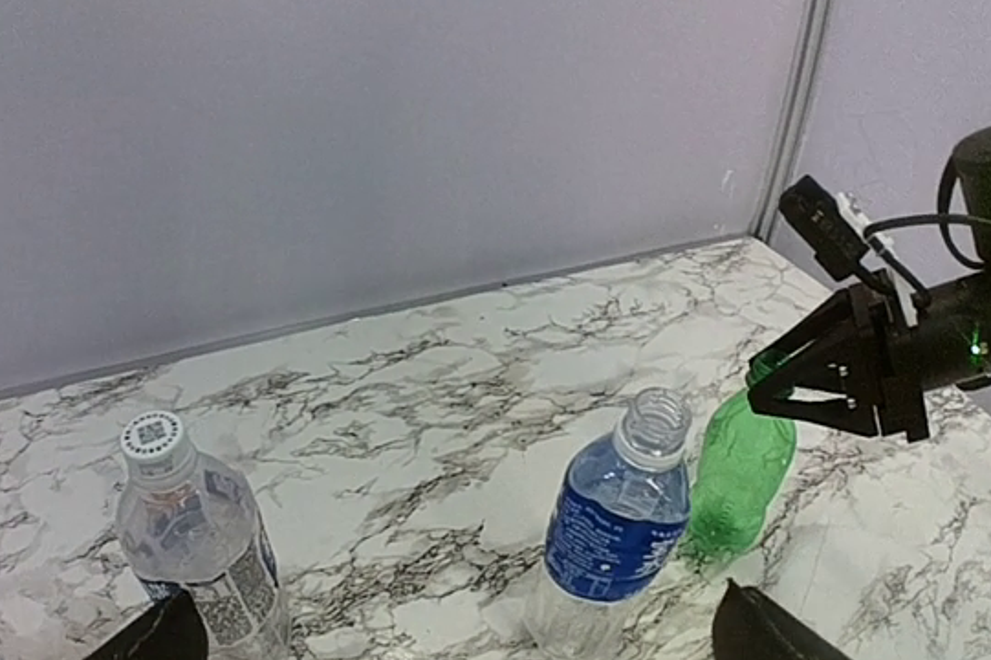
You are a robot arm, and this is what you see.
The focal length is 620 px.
Q1. For a loop over y counting down from height-1 in top-left-origin pixel coordinates, which is reached first, the shiny blue label at (603, 558) or the green bottle at (746, 453)?
A1. The shiny blue label

Q2. If the image centre were the origin and the x-axis pointed left, would the green bottle at (746, 453)'s x value be negative or positive?
A2. Negative

